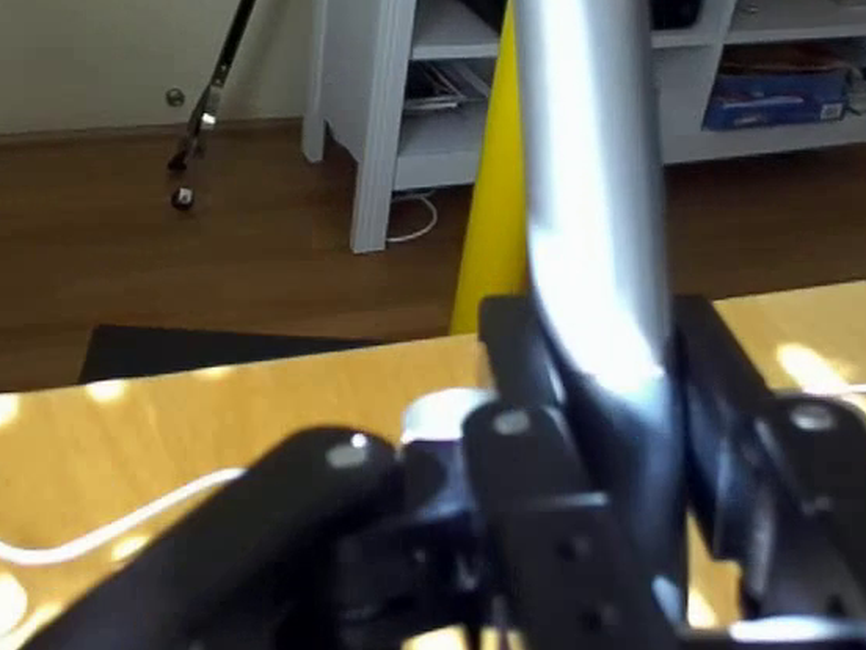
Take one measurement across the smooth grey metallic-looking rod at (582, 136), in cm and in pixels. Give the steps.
Real span ≈ 1.7 cm
Endpoints: (525, 141), (658, 130)
Span in pixels = √((658 - 525)² + (141 - 130)²) = 133 px
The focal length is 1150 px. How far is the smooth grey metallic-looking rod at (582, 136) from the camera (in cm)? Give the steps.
Depth = focal length · real span / span in pixels = 1150 · 1.7 / 133 = 14.7 cm
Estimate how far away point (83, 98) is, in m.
1.927
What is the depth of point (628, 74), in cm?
14.8
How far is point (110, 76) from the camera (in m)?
1.918
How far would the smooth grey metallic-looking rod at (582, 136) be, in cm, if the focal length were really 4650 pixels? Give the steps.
Depth = focal length · real span / span in pixels = 4650 · 1.7 / 133 = 59.4 cm
